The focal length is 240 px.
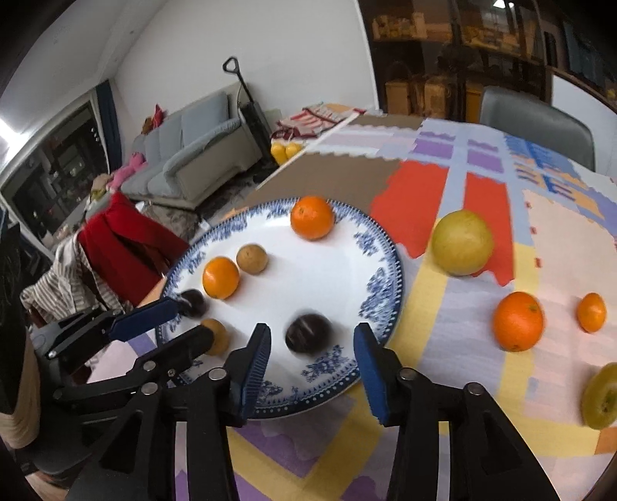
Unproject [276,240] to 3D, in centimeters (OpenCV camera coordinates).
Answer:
(-3.5, -2.5, 23.1)

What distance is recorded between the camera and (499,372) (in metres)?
0.107

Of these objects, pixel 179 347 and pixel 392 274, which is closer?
pixel 179 347

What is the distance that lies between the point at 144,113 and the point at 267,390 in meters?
4.165

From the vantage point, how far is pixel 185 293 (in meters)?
0.179

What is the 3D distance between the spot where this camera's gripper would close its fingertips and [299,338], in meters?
0.012

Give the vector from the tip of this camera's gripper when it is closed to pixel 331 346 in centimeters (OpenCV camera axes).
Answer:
(1.1, 1.5, 1.5)

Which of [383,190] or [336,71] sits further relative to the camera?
[336,71]

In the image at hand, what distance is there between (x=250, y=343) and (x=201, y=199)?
6.053 feet

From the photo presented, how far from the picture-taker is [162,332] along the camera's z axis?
0.556 ft

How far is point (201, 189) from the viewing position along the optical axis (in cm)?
160.1

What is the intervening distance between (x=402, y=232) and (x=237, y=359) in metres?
0.180

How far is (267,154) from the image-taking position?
1777mm

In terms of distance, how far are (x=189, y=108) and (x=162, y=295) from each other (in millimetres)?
2554

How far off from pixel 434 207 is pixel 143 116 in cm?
422.4

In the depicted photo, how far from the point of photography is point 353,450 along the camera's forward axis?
0.347 feet

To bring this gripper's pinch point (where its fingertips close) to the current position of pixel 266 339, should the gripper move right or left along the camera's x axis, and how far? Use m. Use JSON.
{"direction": "left", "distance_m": 0.023}

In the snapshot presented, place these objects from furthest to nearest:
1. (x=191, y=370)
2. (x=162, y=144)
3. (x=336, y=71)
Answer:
(x=162, y=144)
(x=336, y=71)
(x=191, y=370)

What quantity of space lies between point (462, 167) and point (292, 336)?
12.26 inches

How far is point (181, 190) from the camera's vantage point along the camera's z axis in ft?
4.821

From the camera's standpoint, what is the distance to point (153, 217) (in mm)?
1179

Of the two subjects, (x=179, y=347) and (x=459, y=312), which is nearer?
(x=179, y=347)

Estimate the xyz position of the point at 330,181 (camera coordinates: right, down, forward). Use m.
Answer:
(0.024, -0.109, 0.293)

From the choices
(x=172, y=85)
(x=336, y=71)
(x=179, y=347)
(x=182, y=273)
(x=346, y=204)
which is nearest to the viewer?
(x=179, y=347)

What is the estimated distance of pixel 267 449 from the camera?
4.51 inches

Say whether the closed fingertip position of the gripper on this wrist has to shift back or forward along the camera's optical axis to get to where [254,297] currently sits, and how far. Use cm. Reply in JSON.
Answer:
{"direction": "forward", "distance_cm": 6.2}

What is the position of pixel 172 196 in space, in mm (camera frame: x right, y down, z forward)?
(-1085, -540, 1572)
